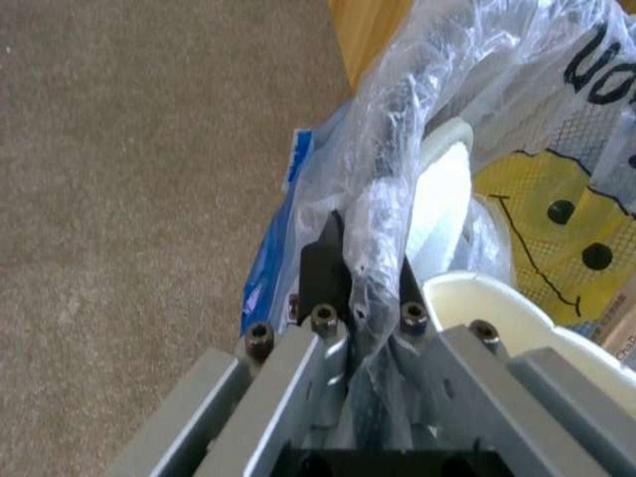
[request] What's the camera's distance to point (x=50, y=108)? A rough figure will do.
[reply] Approximately 418 millimetres
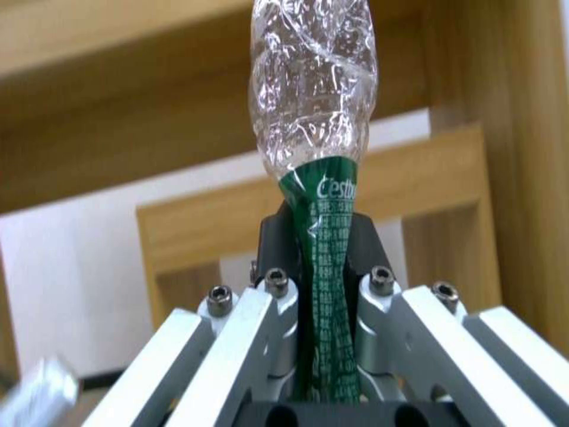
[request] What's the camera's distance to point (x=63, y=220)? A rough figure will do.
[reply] Approximately 880 millimetres
